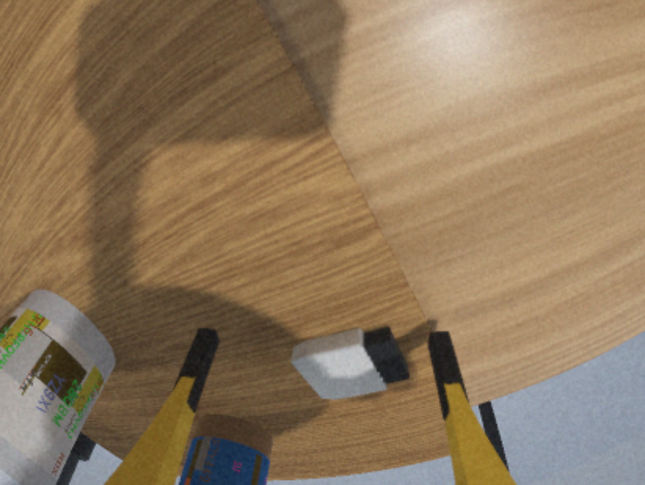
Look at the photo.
does the spot at (396, 449) sit further than 14 centimeters away from the lens
Reply YES or NO.
YES.
depth check: the plug at (350, 363) vs the spot at (623, 29), which is farther
plug at (350, 363)
What's the camera depth reading for the spot at (286, 433) (cm)? Leave out the unit.
17.4
